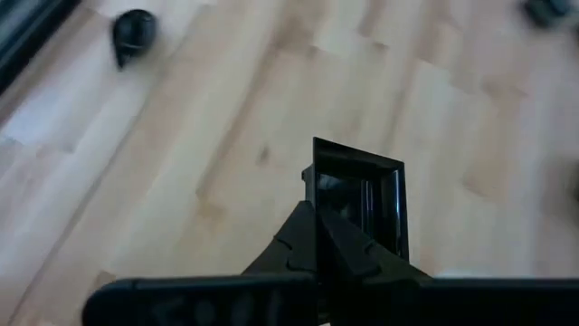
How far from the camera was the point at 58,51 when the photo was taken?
323 millimetres

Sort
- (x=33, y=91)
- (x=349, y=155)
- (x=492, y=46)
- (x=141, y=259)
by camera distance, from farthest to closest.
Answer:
(x=492, y=46)
(x=33, y=91)
(x=141, y=259)
(x=349, y=155)

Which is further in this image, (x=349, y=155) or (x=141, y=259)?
(x=141, y=259)

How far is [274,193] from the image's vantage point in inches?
11.92

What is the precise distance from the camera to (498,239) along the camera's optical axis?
31.3cm

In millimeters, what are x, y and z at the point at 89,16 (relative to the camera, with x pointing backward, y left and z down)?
(-339, 238, -174)

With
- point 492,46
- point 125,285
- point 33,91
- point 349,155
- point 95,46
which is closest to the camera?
point 125,285

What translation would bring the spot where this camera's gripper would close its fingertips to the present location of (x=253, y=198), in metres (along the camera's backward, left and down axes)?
(-0.189, 0.049, 0.015)

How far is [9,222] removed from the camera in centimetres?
26.9

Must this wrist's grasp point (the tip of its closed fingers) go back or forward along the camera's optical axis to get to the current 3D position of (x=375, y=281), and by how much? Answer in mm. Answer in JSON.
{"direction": "back", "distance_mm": 54}

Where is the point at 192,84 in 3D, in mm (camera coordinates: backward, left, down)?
(-328, 112, -91)

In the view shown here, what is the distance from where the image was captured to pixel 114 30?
0.322 m

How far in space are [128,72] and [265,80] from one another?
15.2cm

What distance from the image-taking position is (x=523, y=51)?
0.392m

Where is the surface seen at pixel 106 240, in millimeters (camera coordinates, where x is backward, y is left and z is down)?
(-274, 175, 70)

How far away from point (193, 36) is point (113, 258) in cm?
25.6

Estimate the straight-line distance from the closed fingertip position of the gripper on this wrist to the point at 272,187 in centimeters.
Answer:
19.7

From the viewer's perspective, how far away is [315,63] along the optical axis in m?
0.353

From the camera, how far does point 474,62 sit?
37.8 centimetres

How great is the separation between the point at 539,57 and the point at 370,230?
0.440m

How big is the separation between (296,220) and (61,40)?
387 mm

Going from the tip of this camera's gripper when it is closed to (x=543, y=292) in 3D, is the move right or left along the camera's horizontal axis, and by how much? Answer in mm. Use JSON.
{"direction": "right", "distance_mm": 21}

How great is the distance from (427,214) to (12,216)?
0.408m

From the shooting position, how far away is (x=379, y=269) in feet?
0.203

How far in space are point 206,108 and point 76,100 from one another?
137 mm

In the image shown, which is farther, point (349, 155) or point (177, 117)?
point (177, 117)
